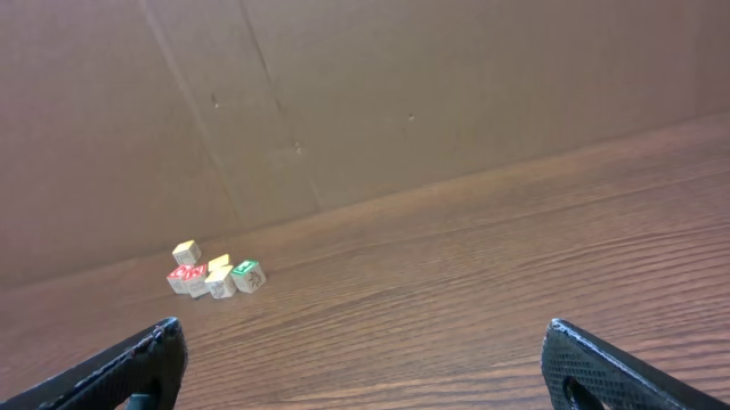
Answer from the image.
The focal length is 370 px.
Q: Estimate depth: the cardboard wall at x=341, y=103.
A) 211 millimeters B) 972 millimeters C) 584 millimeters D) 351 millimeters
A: C
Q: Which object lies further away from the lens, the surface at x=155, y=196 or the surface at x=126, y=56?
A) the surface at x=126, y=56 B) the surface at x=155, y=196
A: B
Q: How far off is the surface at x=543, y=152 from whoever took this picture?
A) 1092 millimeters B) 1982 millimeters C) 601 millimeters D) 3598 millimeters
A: C
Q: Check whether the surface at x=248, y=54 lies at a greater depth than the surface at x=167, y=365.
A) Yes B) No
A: A
